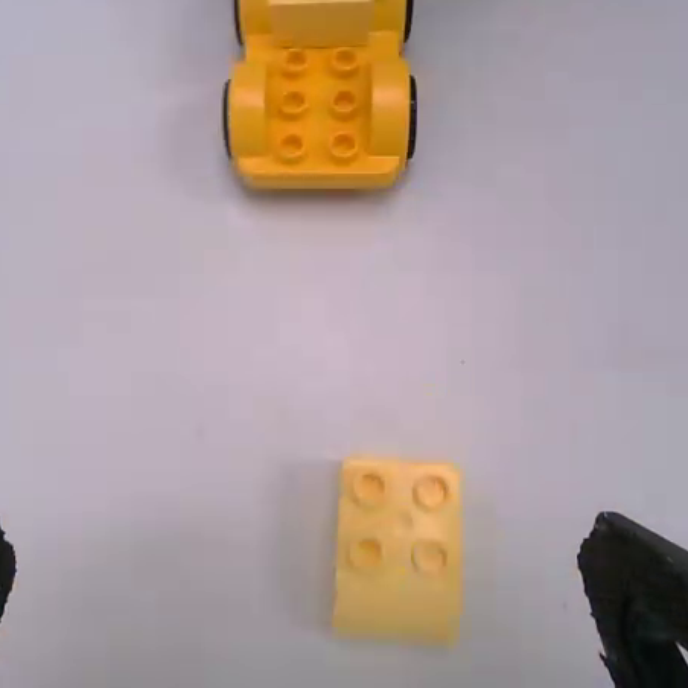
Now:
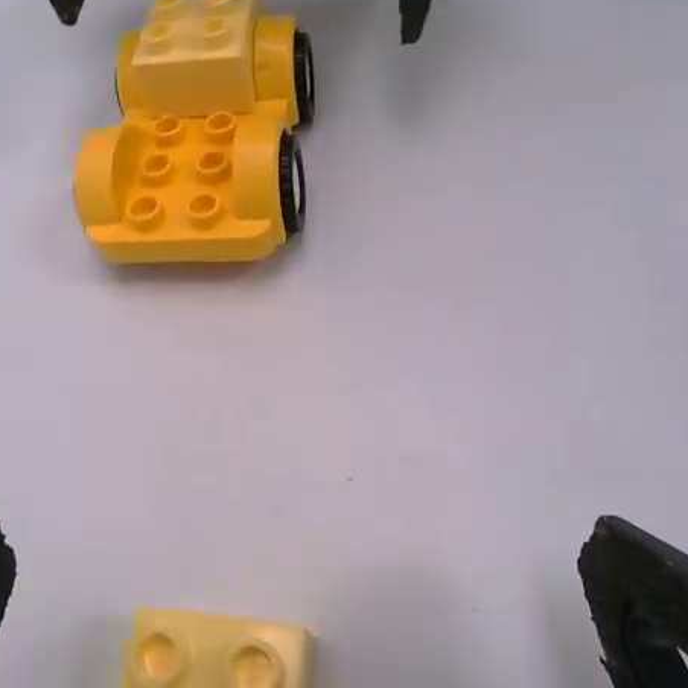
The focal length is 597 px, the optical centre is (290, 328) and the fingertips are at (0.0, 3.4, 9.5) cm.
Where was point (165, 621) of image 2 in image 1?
[375, 464]
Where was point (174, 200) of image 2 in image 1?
[313, 136]
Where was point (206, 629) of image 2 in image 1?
[403, 468]
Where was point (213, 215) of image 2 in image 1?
[353, 154]
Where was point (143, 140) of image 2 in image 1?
[278, 75]
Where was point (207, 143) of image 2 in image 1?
[334, 78]
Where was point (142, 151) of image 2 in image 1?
[279, 86]
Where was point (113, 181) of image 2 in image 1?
[265, 122]
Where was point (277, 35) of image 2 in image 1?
out of view
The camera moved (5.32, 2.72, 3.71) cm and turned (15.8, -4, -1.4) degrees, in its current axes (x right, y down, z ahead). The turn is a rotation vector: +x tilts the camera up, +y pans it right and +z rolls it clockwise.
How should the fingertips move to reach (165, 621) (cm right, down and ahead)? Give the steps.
In image 1: (375, 464)
Lens distortion: small
Without the rotation = (375, 464) rotated by (-15.8, 4, 1.4) degrees = (424, 660)
Disparity in x = 424 - 165 = 259 px
Pixels from centre = 424 - 290 = 134 px
Depth = (focal length · move right - pixels from centre · move ahead) / disparity = (597 · 5.32 - 134 · 3.71) / 259 = (3176.04 - 497.14) / 259 = 2678.9 / 259 = 10.3 cm
Right of the camera = (x - centre x) · depth / focal length = (165 - 290) · 10.3 / 597 = -2.2 cm
Down from the camera = (y - centre y) · depth / focal length = (621 - 328) · 10.3 / 597 = 5.1 cm
From the fingertips = (right, down, depth) - fingertips = (-2.2, 5.1, 10.3) - (0.0, 3.4, 9.5) = (-2.2, 1.7, 0.8) cm
If I closed now, would that point be between the fingertips? no
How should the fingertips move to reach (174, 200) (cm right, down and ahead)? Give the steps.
In image 1: (313, 136)
Lens distortion: small
Without the rotation = (313, 136) rotated by (-15.8, 4, 1.4) degrees = (356, 307)
Disparity in x = 356 - 174 = 182 px
Pixels from centre = 356 - 290 = 66 px
Depth = (focal length · move right - pixels from centre · move ahead) / disparity = (597 · 5.32 - 66 · 3.71) / 182 = (3176.04 - 244.86) / 182 = 2931.18 / 182 = 16.1 cm
Right of the camera = (x - centre x) · depth / focal length = (174 - 290) · 16.1 / 597 = -3.1 cm
Down from the camera = (y - centre y) · depth / focal length = (200 - 328) · 16.1 / 597 = -3.5 cm
From the fingertips = (right, down, depth) - fingertips = (-3.1, -3.5, 16.1) - (0.0, 3.4, 9.5) = (-3.1, -6.9, 6.6) cm
If I closed now, would that point be between the fingertips? no
